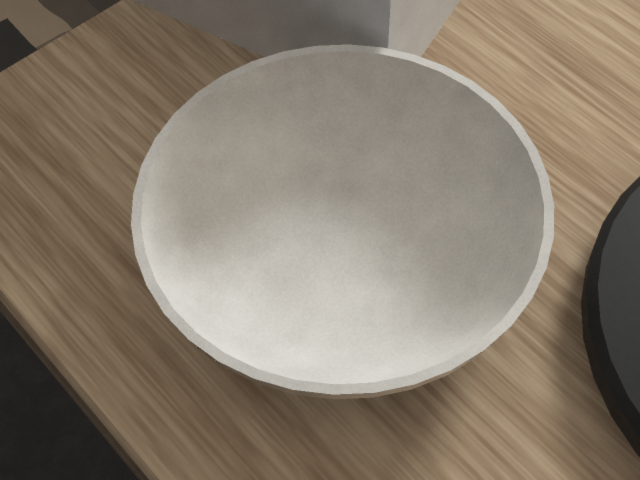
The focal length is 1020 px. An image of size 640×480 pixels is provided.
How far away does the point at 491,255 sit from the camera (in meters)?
0.322

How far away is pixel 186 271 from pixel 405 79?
0.322 feet

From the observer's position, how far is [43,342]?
1.057ft

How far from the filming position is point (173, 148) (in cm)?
32.7

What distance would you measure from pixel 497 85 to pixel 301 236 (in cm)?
9.9

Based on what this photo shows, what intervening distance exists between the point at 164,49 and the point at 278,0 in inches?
2.23

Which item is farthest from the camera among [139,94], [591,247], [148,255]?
[139,94]

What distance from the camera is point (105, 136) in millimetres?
366

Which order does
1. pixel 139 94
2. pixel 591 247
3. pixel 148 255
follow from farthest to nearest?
pixel 139 94 → pixel 591 247 → pixel 148 255

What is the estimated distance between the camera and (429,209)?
34.2 cm

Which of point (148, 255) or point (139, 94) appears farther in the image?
point (139, 94)

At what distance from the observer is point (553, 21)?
0.393 m

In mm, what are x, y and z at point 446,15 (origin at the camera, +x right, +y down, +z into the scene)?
(48, -86, 391)

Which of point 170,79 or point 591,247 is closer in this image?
point 591,247

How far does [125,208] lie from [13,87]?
7.3 centimetres

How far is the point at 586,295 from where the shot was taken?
0.315 meters

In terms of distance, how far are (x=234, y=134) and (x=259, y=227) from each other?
3.3 cm

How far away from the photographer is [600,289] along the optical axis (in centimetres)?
31.3

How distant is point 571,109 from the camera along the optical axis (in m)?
0.369

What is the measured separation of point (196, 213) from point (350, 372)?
0.075 metres

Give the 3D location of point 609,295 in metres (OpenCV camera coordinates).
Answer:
(0.088, 0.017, 0.311)

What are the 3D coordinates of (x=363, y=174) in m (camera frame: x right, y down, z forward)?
(0.015, -0.022, 0.350)
